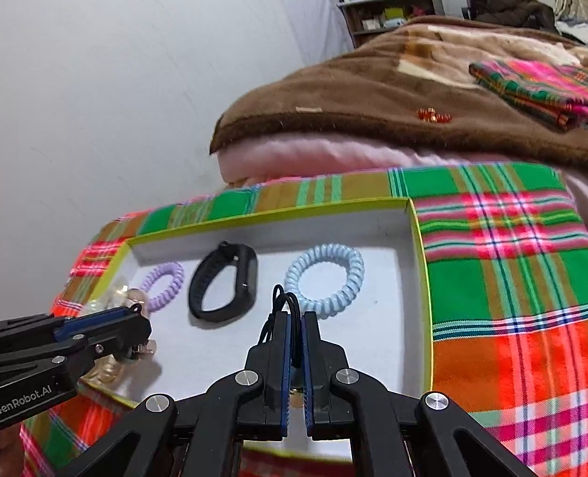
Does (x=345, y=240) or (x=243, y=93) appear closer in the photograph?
(x=345, y=240)

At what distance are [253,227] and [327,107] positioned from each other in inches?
10.08

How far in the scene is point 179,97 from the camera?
971 mm

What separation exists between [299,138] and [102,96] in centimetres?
82.2

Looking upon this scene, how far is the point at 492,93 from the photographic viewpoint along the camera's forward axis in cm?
38.5

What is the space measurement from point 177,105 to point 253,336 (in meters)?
1.080

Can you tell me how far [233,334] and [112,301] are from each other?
0.103 meters

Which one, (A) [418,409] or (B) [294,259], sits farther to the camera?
(B) [294,259]

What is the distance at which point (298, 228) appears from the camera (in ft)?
0.688

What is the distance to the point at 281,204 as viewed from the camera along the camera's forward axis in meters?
0.264

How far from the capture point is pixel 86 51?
618 mm

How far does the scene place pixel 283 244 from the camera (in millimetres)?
222

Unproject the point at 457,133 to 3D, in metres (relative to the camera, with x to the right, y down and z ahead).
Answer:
(0.203, -0.133, 0.298)

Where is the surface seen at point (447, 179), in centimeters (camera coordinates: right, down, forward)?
(13.0, -5.1, 21.5)

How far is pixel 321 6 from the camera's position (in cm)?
145.5

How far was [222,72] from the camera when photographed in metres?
1.087

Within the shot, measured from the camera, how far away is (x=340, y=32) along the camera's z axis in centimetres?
167.1

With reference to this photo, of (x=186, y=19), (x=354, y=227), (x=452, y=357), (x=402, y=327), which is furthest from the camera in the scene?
(x=186, y=19)

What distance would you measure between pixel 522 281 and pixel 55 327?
0.993ft

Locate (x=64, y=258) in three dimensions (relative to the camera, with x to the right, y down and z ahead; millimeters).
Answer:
(-779, 60, 742)

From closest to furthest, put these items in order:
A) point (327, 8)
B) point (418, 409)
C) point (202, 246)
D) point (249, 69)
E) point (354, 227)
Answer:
1. point (418, 409)
2. point (354, 227)
3. point (202, 246)
4. point (249, 69)
5. point (327, 8)

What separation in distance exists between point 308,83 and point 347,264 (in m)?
0.385
